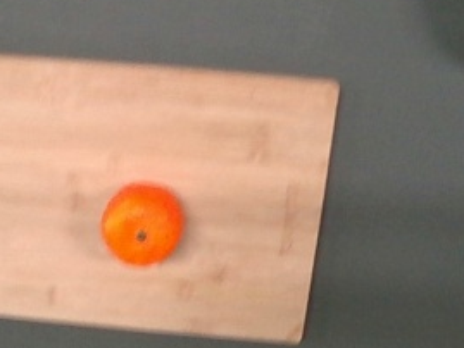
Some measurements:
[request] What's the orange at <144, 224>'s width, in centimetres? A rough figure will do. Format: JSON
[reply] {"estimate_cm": 7}
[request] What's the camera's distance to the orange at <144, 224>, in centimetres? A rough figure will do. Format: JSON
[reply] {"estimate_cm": 53}
